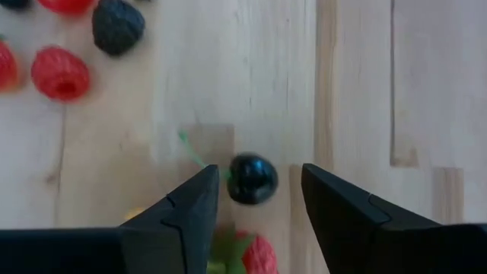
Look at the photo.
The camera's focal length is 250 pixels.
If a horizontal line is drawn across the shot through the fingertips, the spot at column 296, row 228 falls below it.
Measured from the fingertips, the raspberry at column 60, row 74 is 10.4 centimeters away.
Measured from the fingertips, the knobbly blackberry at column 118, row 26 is 9.7 centimeters away.
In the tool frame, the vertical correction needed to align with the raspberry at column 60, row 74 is 4.3 centimeters up.
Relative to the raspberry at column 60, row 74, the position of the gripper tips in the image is lower.
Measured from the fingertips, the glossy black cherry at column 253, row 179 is 0.8 centimeters away.
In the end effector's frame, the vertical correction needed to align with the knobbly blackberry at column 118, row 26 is 6.3 centimeters up.
